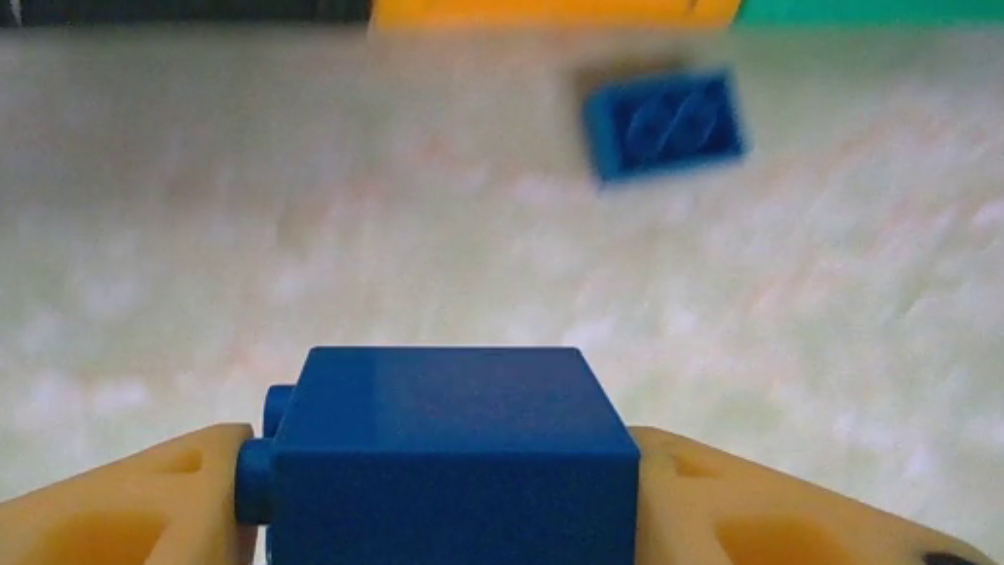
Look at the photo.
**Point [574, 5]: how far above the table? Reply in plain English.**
Its height is 1.3 inches.

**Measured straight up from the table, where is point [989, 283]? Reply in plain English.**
Its height is 0.0 inches.

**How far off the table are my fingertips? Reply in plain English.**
The tips are 6.4 inches up.

